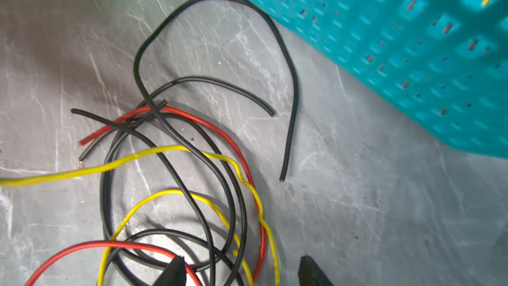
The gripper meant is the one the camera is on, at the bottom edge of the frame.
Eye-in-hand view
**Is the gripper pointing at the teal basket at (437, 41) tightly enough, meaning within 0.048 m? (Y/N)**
N

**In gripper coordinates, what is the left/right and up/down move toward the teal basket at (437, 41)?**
65 mm right / 89 mm up

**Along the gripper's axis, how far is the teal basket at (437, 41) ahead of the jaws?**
16 mm

